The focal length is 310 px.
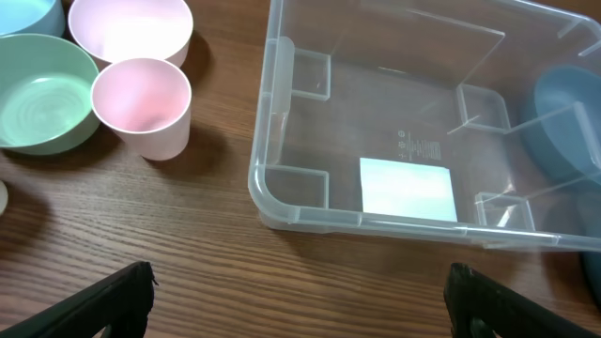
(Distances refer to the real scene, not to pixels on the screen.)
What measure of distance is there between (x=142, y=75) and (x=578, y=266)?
553 millimetres

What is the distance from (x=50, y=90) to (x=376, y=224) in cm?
35.2

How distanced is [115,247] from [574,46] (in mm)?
557

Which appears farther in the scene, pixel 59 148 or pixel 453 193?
pixel 453 193

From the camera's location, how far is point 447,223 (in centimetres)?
22.4

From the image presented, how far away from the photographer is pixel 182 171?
31.7 cm

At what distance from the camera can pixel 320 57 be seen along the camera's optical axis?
409 millimetres

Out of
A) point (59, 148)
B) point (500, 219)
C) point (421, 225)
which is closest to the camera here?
point (421, 225)

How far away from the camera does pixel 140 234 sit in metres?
0.287

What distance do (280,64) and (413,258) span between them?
25.1cm

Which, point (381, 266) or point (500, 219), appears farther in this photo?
point (500, 219)

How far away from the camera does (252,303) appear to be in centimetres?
28.7

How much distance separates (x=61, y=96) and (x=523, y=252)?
0.560 metres

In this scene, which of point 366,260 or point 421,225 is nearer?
point 421,225

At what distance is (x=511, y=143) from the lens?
0.432m

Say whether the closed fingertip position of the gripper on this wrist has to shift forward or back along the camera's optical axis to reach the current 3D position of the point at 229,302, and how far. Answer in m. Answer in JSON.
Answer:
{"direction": "forward", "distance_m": 0.188}

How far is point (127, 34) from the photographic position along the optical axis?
0.360 metres

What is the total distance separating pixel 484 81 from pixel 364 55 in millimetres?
186

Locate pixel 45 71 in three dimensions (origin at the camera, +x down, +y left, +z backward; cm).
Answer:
(-10.3, 26.8, -31.5)

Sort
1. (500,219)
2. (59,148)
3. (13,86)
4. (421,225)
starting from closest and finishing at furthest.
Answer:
(421,225) < (59,148) < (13,86) < (500,219)

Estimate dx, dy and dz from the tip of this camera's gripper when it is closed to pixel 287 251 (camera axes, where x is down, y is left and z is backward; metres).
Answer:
(0.049, 0.013, -0.217)

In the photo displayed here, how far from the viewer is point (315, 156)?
0.357 metres

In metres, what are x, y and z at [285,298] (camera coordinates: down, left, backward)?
(0.125, 0.016, -0.295)

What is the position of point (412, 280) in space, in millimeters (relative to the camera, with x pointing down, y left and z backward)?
(120, -121, -330)

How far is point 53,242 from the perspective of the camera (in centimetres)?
26.9

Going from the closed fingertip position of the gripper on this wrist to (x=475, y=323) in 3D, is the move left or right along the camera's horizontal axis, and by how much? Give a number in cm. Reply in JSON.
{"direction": "right", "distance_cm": 4.8}

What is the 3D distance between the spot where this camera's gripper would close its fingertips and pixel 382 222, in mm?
131
